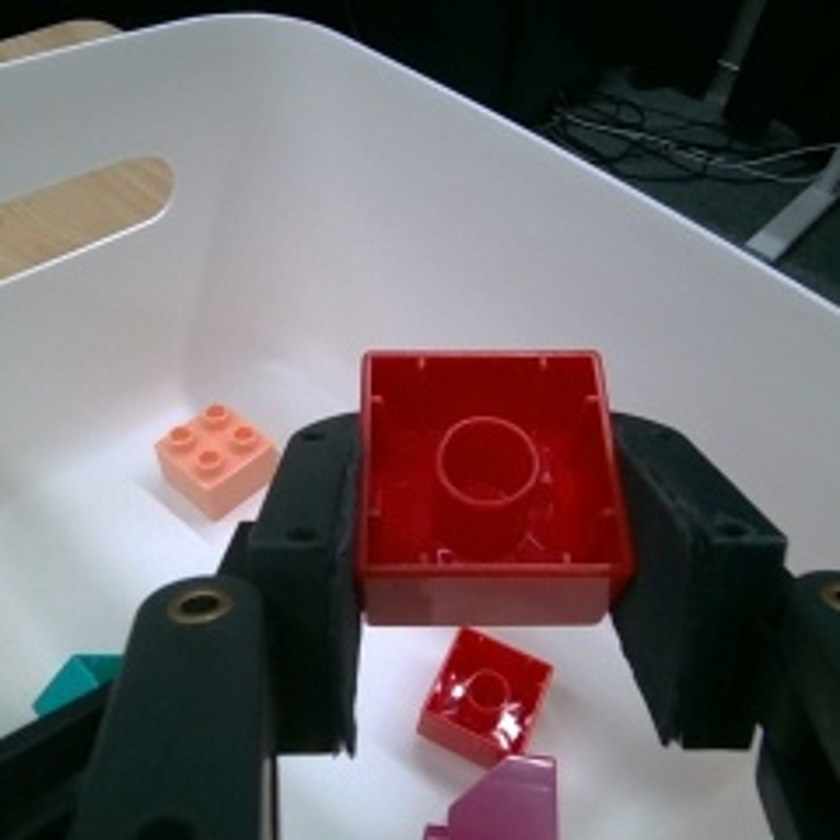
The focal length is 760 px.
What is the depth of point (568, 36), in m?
1.589
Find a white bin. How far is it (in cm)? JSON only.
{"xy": [757, 299], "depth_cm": 17.6}
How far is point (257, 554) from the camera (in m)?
0.072
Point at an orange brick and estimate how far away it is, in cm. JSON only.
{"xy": [215, 460], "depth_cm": 27.4}
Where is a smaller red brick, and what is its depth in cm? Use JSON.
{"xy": [481, 691], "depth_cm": 23.0}
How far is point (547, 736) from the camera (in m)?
0.243
